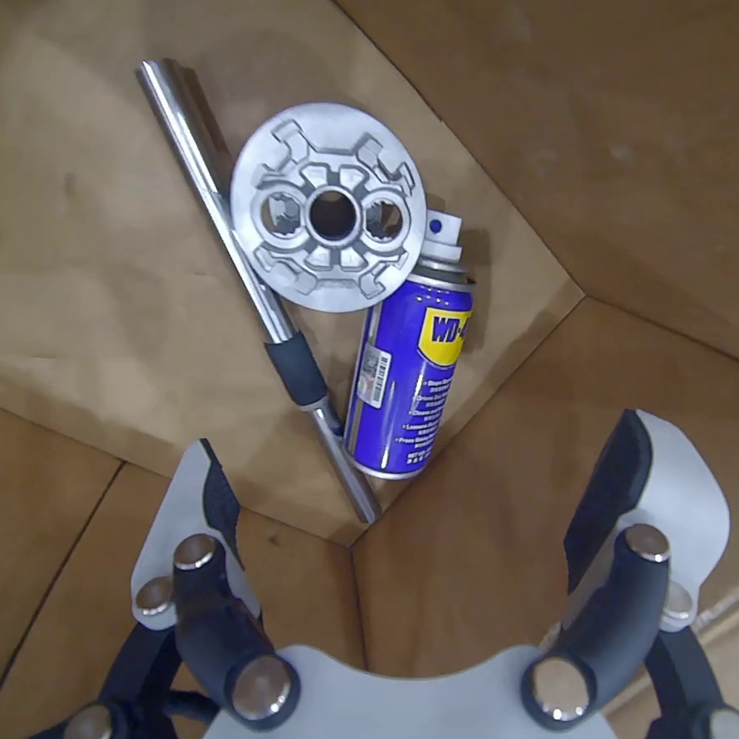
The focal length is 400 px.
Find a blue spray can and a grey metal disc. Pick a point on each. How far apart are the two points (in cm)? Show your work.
Blue spray can: pixel (413, 334), depth: about 16.0 cm
Grey metal disc: pixel (328, 201), depth: about 12.3 cm
Gap across the image: about 4.5 cm
Depth gap = 16.0 - 12.3 = 3.7 cm
Distance = sqrt(gap across the image^2 + depth gap^2) = sqrt(4.5^2 + 3.7^2) = 5.8 cm
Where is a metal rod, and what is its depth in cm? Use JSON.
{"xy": [177, 113], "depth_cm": 13.0}
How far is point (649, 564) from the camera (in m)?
0.070
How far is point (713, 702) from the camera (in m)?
0.064
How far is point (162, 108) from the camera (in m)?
0.128
